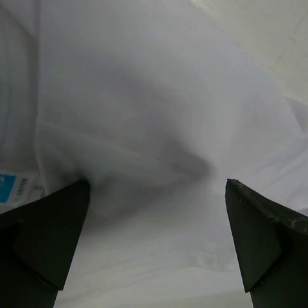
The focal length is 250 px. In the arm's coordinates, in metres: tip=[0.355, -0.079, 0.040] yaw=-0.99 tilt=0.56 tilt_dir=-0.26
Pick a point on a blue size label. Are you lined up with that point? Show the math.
Blue size label: at (1, 187)
Going straight down, the gripper lands at: (142, 169)
Gap right in the picture ≈ -0.080 m
Gap up in the picture ≈ 0.007 m, ignoring height (the point only appears below the landing spot because of the viewpoint)
Picture right, in the arm's axes = (cos(yaw), sin(yaw)) = (cos(-0.99), sin(-0.99)) = (0.549, -0.836)
Picture up, in the arm's axes = (-sin(yaw), cos(yaw)) = (0.836, 0.549)
Move = gap right × picture right + gap up × picture up = -0.080 × (0.549, -0.836) + 0.007 × (0.836, 0.549) = (-0.038, 0.071) m
Goal = tip + move = (0.355, -0.079) + (-0.038, 0.071) = (0.317, -0.008) m
Length of the move = √((-0.038)² + 0.071²) = 0.081 m
Lined up (within 0.02 m)? 0.081 ≥ 0.02, so no
